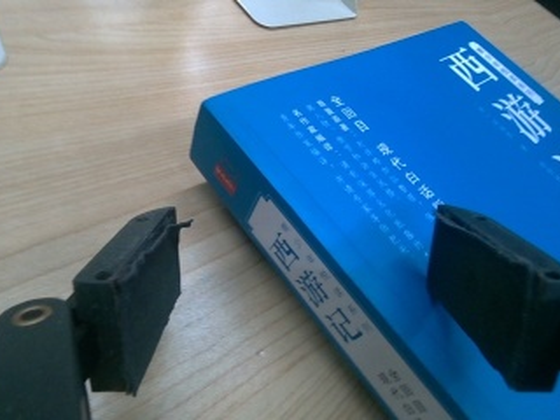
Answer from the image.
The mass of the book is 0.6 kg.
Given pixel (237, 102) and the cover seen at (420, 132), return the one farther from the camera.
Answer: the cover seen at (420, 132)
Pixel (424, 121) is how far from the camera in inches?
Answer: about 5.8 in
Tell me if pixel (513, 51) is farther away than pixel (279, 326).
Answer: yes
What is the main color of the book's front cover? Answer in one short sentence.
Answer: The front cover is mainly blue.
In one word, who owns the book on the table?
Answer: Unknown
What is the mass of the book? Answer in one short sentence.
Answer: The book has a mass of 0.6 kg.
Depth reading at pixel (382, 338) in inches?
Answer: about 3.9 in
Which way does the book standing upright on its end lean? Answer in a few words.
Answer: It's lying flat, not upright.
